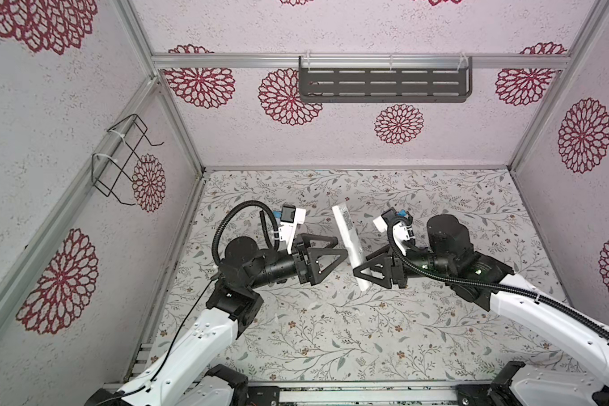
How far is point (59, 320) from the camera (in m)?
0.66
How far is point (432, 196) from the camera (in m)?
1.15
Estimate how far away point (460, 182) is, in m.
1.20
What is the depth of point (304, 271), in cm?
62.1
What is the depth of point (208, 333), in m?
0.52
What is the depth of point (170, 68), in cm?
97.1
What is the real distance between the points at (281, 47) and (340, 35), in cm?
16.9
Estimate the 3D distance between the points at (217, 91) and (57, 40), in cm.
42.2
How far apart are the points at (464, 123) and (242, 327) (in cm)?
95.1
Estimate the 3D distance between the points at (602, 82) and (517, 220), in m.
0.45
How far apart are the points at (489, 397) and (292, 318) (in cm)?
50.0
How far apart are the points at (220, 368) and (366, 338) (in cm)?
35.4
